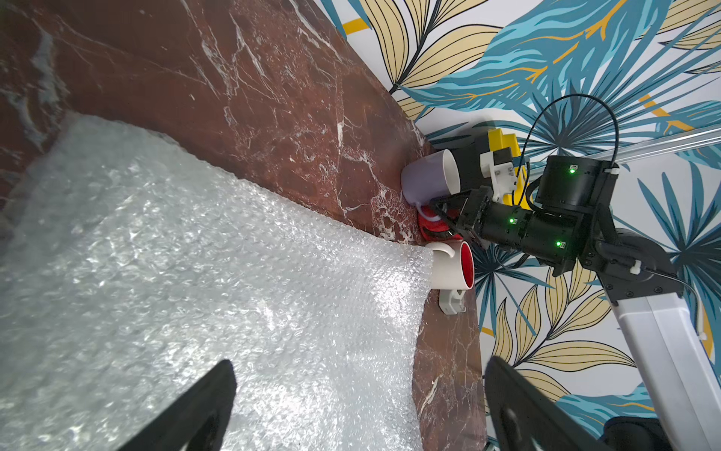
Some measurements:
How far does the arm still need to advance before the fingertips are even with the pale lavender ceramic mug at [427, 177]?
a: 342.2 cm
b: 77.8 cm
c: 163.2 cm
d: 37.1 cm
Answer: d
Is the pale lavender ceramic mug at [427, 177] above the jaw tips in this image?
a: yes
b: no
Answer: a
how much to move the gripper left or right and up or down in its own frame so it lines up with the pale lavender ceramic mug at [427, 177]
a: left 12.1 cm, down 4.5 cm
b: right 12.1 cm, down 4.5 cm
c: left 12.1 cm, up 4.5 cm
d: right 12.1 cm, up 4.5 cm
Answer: b
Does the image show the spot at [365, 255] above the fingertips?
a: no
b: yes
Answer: b
